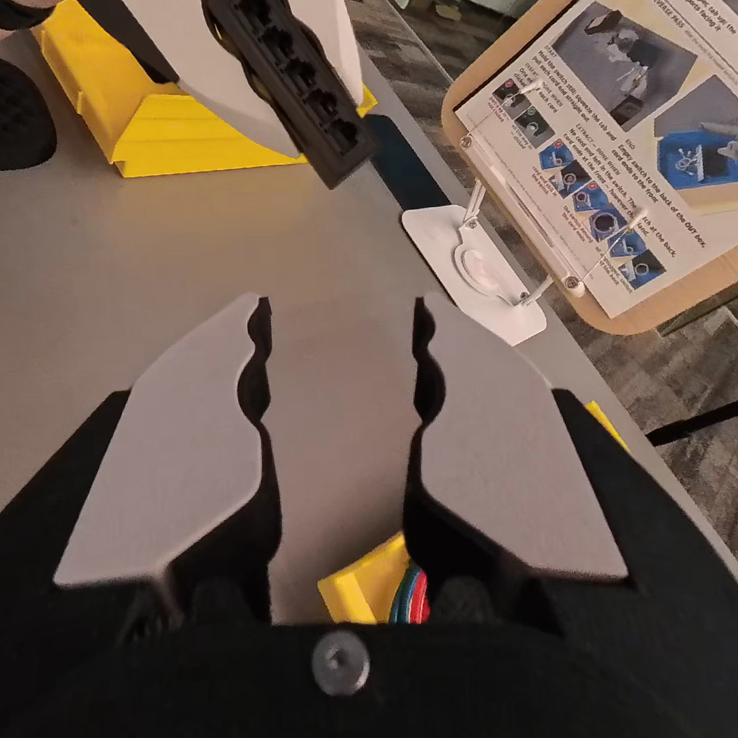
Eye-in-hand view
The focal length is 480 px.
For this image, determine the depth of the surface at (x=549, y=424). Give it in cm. 8.8
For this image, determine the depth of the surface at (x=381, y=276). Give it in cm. 55.6
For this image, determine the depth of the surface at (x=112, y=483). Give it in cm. 7.5
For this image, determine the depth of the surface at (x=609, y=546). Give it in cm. 7.0
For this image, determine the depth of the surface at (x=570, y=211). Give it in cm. 48.9
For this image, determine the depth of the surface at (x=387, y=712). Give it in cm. 5.0
